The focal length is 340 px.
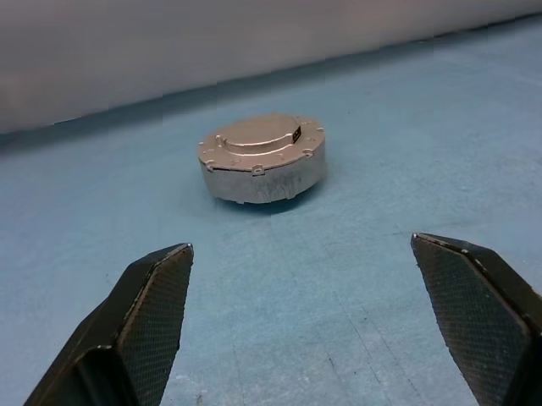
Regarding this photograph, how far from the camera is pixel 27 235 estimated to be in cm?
31.1

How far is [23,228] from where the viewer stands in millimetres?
322

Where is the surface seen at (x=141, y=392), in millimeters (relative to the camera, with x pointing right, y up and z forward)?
(-27, -38, 67)

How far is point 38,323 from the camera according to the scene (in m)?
0.224

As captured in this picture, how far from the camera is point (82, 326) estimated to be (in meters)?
0.067

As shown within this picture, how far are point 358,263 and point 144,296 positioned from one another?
0.165 m

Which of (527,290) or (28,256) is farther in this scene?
(28,256)

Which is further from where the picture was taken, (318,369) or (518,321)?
(318,369)

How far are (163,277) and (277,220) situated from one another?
17.7 cm

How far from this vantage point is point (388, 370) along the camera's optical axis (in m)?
0.157

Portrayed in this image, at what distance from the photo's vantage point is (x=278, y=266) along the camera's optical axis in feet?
0.727

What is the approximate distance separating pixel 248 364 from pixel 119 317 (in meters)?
0.126

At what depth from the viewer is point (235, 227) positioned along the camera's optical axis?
0.846ft

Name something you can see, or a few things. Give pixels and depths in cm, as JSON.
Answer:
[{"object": "motor housing", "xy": [268, 180], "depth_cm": 24.5}]

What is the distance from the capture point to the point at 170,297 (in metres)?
0.086

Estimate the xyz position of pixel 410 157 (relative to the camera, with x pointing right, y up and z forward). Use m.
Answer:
(0.126, 0.045, 0.303)

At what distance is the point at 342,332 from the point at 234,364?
6.0cm

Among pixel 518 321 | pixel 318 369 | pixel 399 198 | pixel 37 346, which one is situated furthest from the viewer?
pixel 399 198
